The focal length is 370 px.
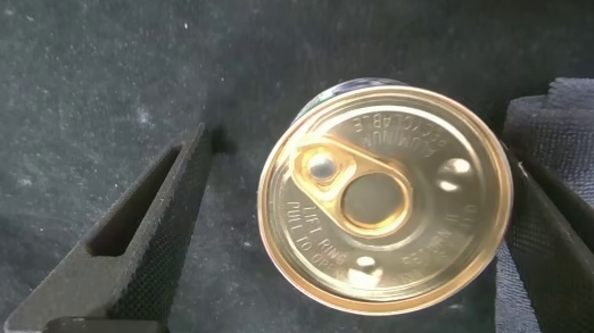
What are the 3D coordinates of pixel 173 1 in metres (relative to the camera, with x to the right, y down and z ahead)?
(-0.038, -0.050, 0.114)

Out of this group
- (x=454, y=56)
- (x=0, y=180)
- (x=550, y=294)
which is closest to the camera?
(x=550, y=294)

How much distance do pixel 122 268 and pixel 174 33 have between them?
0.07 metres

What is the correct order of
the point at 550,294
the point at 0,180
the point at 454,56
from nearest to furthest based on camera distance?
1. the point at 550,294
2. the point at 454,56
3. the point at 0,180

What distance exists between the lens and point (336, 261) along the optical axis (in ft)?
0.33

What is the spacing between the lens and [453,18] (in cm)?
10.8

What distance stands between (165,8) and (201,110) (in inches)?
1.30

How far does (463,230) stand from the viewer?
95 mm

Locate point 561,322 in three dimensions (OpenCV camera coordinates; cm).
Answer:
(6.0, 3.5, 8.0)

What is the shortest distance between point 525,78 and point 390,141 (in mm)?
58

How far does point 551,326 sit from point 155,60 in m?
0.13

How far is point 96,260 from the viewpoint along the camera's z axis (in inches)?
3.12

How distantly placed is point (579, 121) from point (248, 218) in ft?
0.36

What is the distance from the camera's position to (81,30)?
0.12 meters

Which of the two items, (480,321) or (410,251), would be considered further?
(480,321)

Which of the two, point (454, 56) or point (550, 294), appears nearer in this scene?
point (550, 294)

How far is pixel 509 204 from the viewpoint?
0.09m

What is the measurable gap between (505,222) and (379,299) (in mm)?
40

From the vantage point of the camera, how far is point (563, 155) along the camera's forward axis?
106 mm

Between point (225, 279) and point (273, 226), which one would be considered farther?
point (225, 279)

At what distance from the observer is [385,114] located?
8.9cm

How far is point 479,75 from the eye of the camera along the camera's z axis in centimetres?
11.3

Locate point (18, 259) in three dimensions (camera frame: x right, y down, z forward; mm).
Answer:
(-112, 38, 154)
